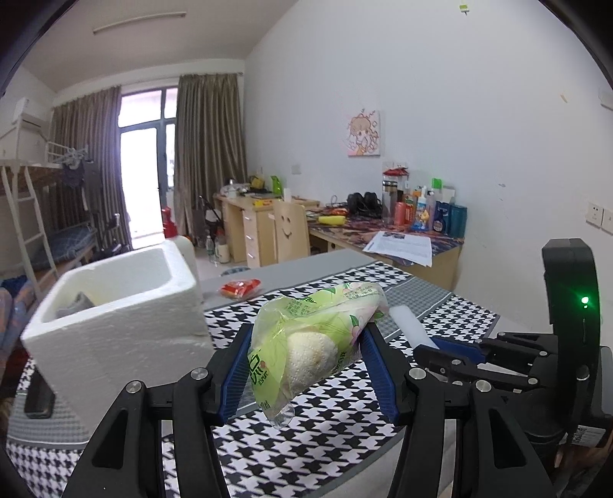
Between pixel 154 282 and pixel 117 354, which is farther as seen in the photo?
pixel 154 282

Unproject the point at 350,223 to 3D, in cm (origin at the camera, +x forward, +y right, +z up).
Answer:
(107.8, 19.5, 20.0)

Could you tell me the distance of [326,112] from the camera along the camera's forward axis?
155.2 centimetres

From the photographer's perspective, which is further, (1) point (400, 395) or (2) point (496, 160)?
(2) point (496, 160)

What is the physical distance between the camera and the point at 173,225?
36.1 centimetres

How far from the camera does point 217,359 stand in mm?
83

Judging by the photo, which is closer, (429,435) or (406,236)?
(429,435)

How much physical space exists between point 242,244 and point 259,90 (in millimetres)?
2116

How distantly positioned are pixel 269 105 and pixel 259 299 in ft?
9.026

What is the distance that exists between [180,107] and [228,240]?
227.7cm

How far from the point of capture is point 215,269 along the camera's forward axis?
8.047 ft

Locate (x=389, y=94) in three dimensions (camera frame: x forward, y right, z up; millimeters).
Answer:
(1047, 475, 1008)

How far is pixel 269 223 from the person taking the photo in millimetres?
1735

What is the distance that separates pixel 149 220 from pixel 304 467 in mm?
3874

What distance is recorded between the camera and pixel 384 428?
0.656 ft

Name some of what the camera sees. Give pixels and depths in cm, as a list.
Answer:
- houndstooth table [329, 433]: 20.0 cm

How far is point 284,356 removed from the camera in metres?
0.083

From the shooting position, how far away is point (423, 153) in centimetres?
101.4
